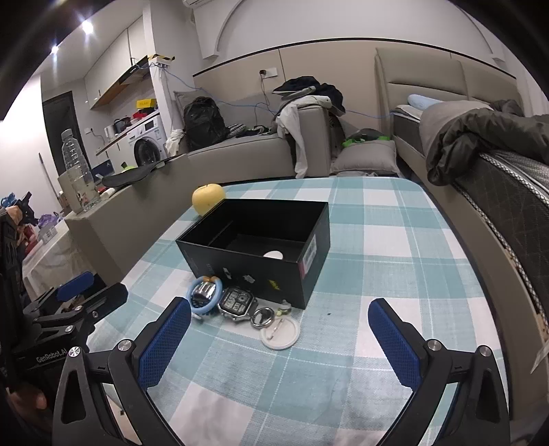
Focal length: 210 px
From the lens, point (337, 134) is about 172cm away.
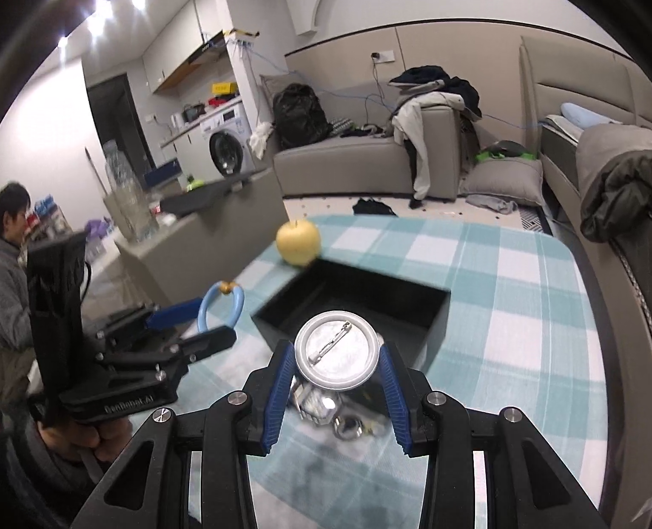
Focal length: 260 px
From the lens, point (355, 69) is about 160cm away.
